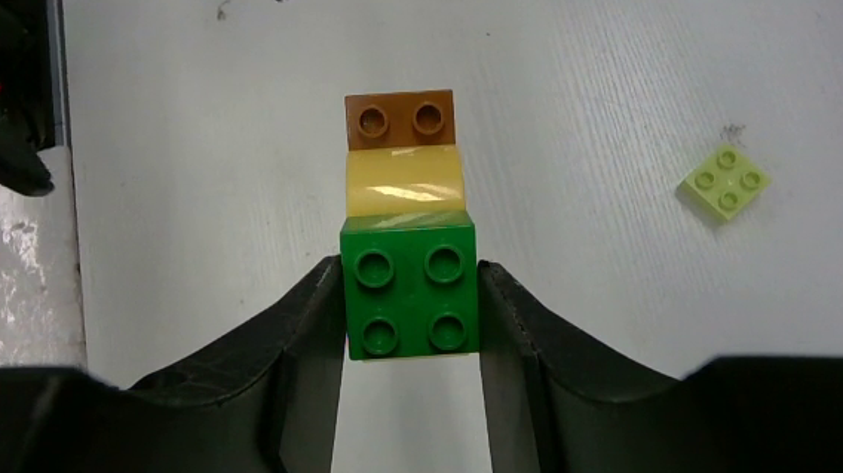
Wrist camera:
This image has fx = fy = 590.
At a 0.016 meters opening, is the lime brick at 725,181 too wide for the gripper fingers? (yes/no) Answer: Yes
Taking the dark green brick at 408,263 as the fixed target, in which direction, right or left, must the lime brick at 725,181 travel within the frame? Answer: Left
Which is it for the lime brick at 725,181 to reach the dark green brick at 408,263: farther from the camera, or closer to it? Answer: Closer
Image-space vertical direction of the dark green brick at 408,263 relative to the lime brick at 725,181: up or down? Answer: Down
